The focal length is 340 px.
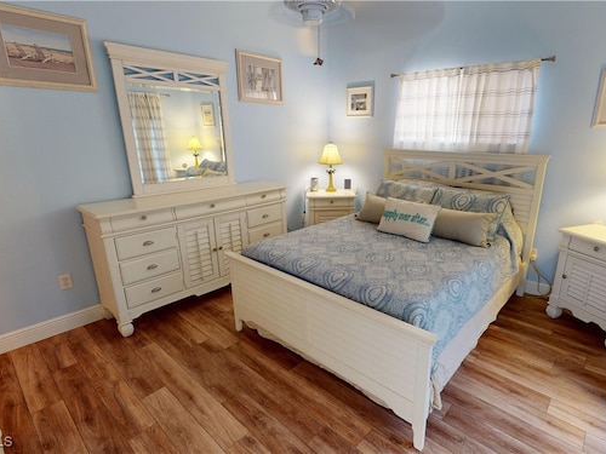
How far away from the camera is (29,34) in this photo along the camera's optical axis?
2.19 metres

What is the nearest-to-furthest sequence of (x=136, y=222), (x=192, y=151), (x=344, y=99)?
(x=136, y=222), (x=192, y=151), (x=344, y=99)

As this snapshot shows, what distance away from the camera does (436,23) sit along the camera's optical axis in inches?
117

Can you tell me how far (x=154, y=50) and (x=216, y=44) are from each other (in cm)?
58

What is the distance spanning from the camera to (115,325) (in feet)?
8.76

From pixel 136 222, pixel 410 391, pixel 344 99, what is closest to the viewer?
pixel 410 391

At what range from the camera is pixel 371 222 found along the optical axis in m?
2.85

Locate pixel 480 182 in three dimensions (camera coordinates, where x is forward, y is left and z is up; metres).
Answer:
(2.91, -1.59, 0.40)

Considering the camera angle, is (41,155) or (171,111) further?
(171,111)

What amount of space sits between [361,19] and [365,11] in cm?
10

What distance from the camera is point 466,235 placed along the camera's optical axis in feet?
7.57

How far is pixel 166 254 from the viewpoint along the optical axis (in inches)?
103

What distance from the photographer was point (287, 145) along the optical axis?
3753 mm

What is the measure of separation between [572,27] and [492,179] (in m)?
1.20

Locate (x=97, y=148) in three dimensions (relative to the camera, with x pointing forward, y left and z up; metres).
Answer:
(2.55, 1.46, 0.57)

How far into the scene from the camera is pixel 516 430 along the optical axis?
1.60 meters

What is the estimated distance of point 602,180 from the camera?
2.36 m

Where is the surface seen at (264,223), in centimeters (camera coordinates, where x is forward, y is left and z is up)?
(322, 35, 3)

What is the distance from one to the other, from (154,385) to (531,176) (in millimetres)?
3109

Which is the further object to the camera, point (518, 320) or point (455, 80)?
point (455, 80)

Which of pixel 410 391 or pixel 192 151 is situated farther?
pixel 192 151

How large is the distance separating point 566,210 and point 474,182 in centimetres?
73

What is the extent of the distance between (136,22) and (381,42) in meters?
2.20
